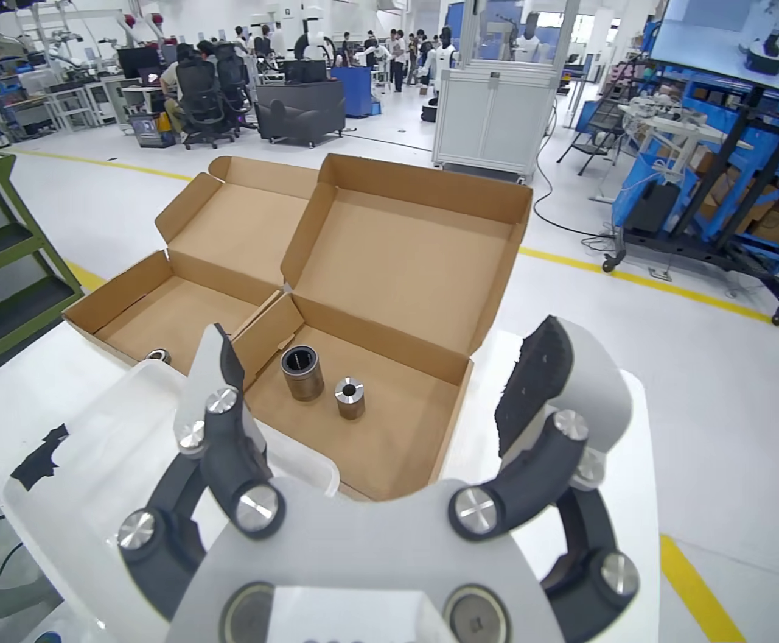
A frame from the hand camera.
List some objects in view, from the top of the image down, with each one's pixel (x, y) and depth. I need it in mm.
- black office chair: [232, 72], 3299 mm
- blue cabinet: [356, 81], 3967 mm
- white metal cabinet: [492, 114], 2386 mm
- black office chair: [206, 120], 3319 mm
- black office chair: [605, 129], 2791 mm
- open cardboard box: [227, 235], 578 mm
- open cardboard box: [397, 274], 446 mm
- metal cylinder: [162, 354], 451 mm
- metal cylinder: [300, 368], 408 mm
- metal cylinder: [349, 391], 389 mm

